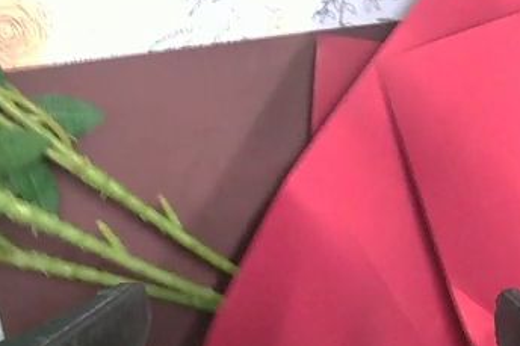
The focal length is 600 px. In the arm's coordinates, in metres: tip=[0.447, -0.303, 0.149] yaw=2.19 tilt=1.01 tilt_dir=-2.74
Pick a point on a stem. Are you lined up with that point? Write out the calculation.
Stem: at (9, 100)
Spot straight below the gripper: (263, 294)
Offset right in the image ≈ -0.092 m
Offset up in the image ≈ 0.074 m
Image right, in the arm's axes = (cos(yaw), sin(yaw)) = (cos(2.19), sin(2.19)) = (-0.580, 0.814)
Image up, in the arm's axes = (-sin(yaw), cos(yaw)) = (-0.814, -0.580)
Move = offset right × image right + offset up × image up = -0.092 × (-0.580, 0.814) + 0.074 × (-0.814, -0.580) = (-0.007, -0.118) m
Goal = tip + move = (0.447, -0.303) + (-0.007, -0.118) = (0.440, -0.421) m
Distance to move = √((-0.007)² + (-0.118)²) = 0.118 m
Lined up (within 0.02 m)? 0.118 ≥ 0.02, so no
